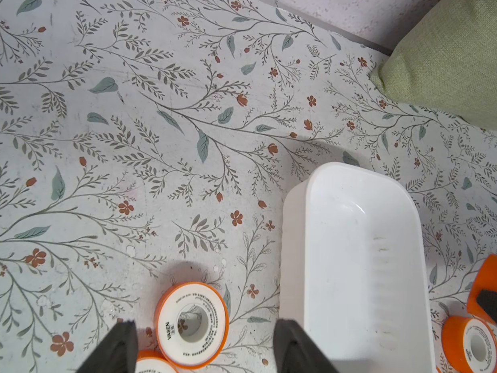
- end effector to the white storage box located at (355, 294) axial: 0.178 metres
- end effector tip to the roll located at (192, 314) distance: 0.187 metres
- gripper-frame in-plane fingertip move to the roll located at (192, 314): 0.020 metres left, 0.141 metres down
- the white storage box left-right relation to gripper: right
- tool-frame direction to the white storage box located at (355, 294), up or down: down
